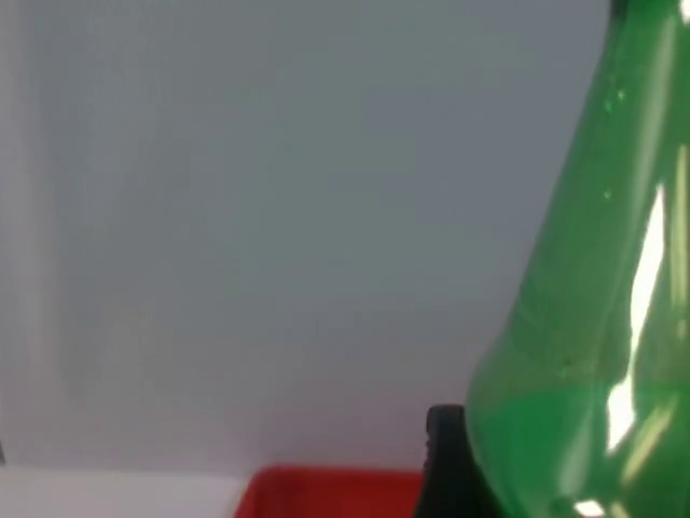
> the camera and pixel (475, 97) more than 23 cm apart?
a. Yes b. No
a. Yes
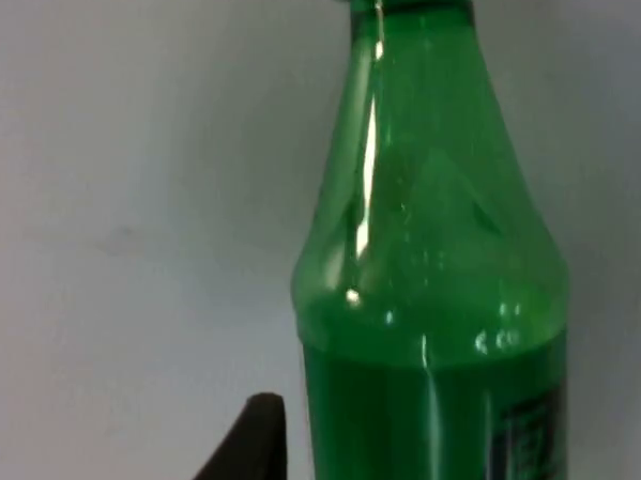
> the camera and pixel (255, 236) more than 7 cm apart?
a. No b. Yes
b. Yes
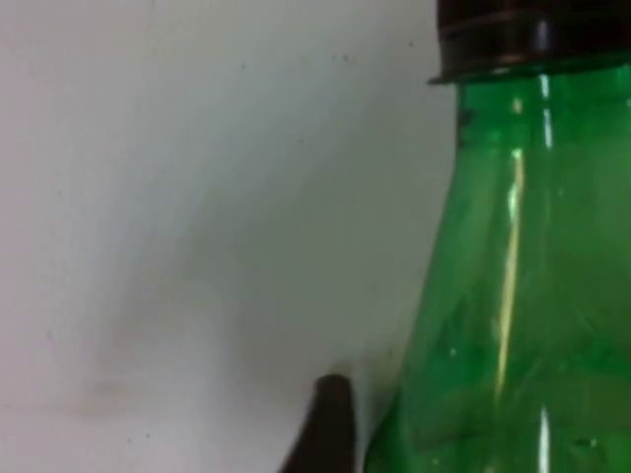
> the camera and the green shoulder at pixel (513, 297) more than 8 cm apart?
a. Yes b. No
a. Yes
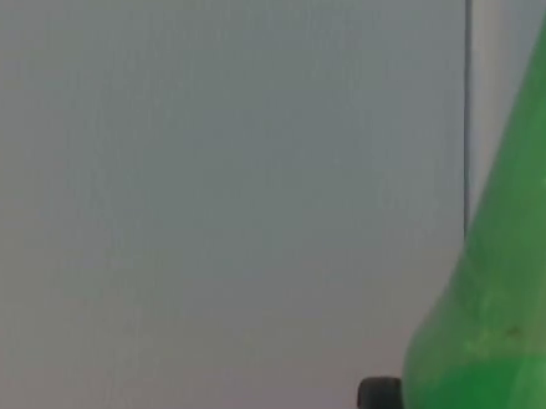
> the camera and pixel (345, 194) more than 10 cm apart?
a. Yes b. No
a. Yes
